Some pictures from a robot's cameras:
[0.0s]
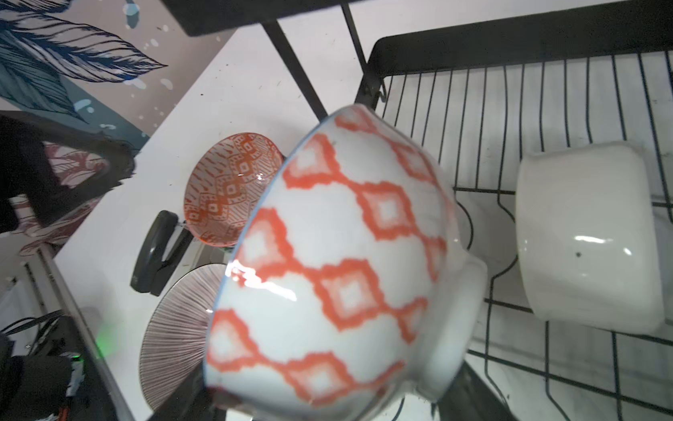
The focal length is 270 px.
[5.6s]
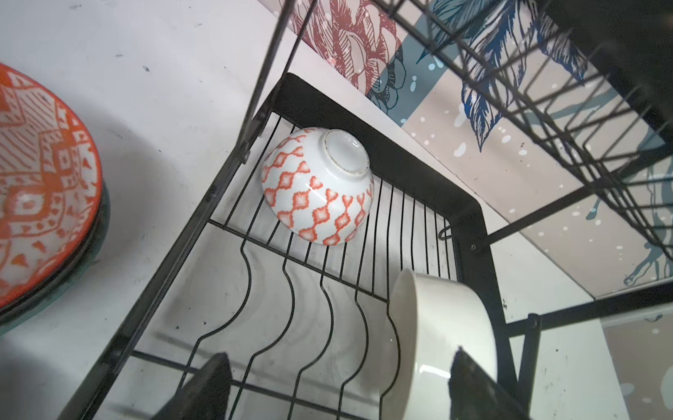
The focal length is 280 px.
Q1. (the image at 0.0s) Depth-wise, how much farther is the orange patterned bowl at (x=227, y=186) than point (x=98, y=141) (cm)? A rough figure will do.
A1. 17

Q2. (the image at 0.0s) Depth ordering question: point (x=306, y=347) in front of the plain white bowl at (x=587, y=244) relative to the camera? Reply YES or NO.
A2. YES

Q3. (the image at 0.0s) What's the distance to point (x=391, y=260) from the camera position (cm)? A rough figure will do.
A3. 6

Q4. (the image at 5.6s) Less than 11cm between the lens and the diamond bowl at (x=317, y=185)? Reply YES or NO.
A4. NO

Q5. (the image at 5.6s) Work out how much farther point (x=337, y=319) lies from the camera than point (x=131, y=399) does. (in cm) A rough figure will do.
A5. 9

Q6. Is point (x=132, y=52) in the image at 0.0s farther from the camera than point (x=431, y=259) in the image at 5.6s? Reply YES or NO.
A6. YES

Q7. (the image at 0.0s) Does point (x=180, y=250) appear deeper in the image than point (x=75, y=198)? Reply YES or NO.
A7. YES

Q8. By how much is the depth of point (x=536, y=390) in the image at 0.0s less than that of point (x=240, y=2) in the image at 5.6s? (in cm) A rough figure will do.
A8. 23

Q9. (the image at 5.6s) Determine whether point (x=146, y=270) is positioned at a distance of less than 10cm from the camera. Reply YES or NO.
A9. NO

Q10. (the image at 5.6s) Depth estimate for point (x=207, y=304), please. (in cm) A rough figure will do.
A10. 21

